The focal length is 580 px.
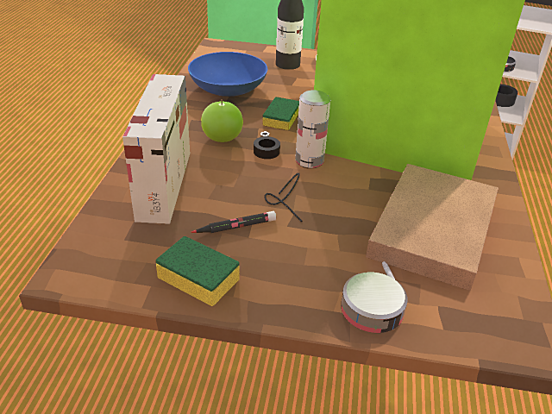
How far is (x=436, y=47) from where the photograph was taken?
2.968 feet

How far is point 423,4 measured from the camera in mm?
877

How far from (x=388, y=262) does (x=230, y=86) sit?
545mm

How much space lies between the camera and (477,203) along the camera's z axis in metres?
0.928

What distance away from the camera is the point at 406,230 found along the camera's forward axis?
86.8 centimetres

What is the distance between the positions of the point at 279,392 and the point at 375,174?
0.685 metres

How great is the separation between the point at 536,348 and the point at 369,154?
45.0cm

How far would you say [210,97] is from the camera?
4.133ft

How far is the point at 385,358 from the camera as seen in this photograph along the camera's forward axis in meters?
0.735

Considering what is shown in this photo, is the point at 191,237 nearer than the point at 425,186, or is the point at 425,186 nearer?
the point at 191,237

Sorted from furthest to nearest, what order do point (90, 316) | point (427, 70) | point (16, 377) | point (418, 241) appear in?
point (16, 377) → point (427, 70) → point (418, 241) → point (90, 316)

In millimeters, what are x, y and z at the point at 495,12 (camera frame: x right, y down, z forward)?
(320, -283, 844)

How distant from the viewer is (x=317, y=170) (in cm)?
105.0

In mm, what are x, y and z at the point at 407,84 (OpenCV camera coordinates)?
(217, -202, 958)

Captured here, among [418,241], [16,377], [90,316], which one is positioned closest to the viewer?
[90,316]

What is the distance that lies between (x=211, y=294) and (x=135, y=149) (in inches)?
9.39

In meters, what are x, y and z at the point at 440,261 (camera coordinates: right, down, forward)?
(0.232, 0.077, 0.816)

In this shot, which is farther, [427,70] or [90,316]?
[427,70]

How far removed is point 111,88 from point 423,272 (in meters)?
2.231

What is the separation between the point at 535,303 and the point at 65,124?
2120 millimetres

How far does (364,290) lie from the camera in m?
0.767

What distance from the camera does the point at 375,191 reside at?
3.294 feet

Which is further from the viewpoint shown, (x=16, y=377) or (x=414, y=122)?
(x=16, y=377)
